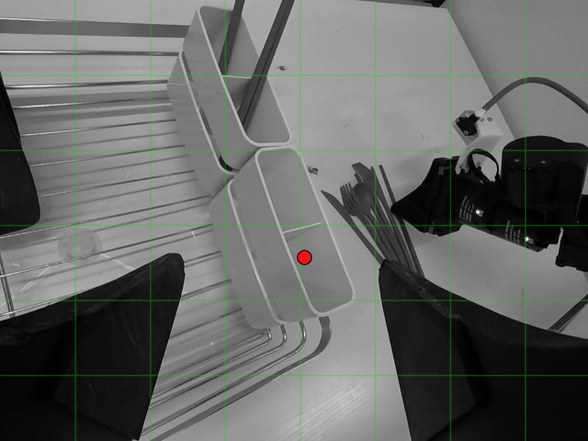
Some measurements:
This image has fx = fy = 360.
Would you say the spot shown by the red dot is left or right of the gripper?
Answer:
right
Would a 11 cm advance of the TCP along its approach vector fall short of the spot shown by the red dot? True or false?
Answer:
false
